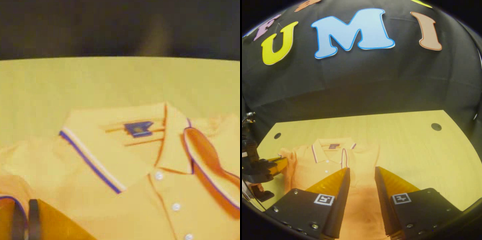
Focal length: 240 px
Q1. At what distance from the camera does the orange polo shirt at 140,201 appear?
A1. 22.7cm

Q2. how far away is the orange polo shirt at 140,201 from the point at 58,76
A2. 26.2cm

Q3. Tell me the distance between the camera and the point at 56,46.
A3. 41.8cm

